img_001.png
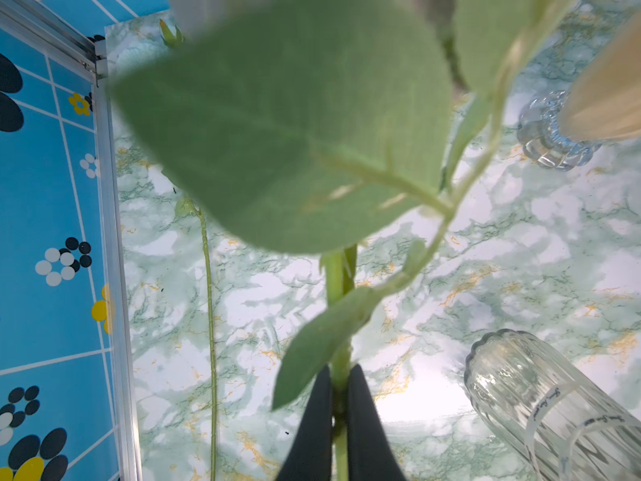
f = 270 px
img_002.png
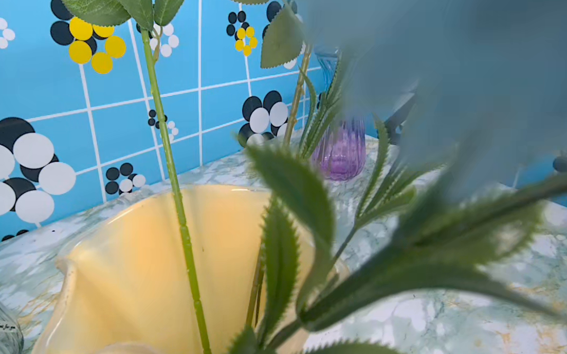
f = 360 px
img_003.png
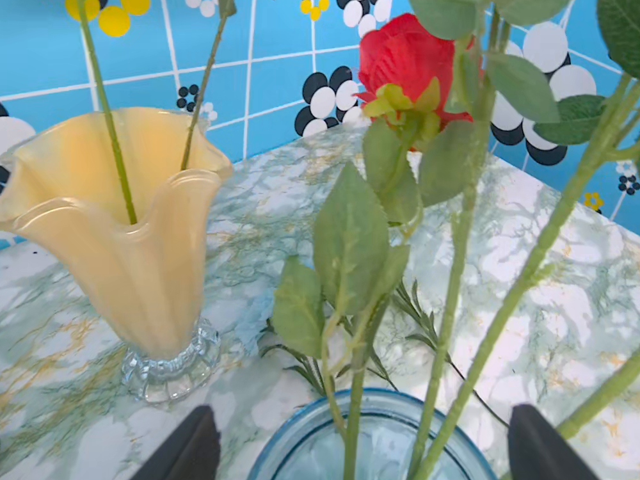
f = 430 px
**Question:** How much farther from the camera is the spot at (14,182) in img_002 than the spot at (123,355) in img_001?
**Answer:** 6.2 inches

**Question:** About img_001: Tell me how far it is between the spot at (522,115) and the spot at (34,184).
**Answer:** approx. 24.5 inches

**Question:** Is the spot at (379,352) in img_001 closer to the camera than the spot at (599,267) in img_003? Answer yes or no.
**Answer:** yes

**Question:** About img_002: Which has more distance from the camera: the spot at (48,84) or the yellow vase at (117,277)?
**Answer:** the spot at (48,84)

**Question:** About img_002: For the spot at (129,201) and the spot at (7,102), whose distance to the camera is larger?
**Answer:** the spot at (129,201)

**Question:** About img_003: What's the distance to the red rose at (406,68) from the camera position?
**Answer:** approx. 8.5 inches

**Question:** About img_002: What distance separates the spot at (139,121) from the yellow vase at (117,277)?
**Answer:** approx. 20.4 inches

